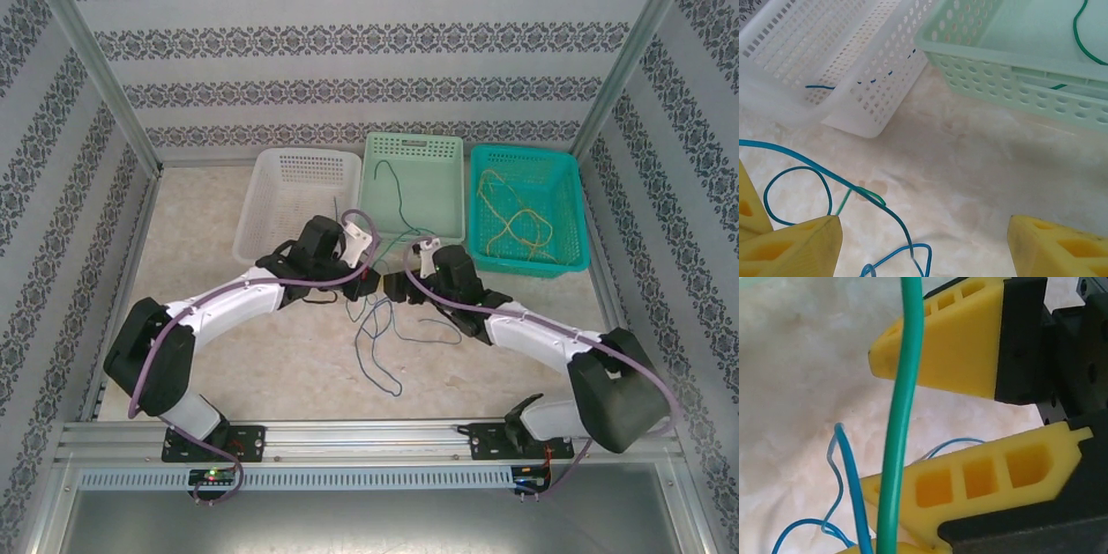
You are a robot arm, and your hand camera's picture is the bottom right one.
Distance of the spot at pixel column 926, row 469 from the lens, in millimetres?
95 mm.
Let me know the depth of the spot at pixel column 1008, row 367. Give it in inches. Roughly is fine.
7 in.
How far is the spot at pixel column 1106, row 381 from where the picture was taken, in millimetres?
117 mm.
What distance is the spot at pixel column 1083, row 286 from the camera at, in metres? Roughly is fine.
0.16 m.
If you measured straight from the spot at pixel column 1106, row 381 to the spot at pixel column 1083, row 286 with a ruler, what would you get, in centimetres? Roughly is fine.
6 cm.
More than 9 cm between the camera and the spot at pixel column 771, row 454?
Yes.
